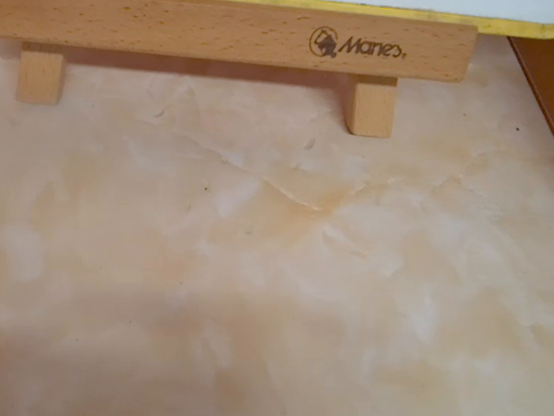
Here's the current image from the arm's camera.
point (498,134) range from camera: 0.262m
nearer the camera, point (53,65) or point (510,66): point (53,65)
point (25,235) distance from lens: 0.170m
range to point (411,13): 0.208m
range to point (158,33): 0.172m
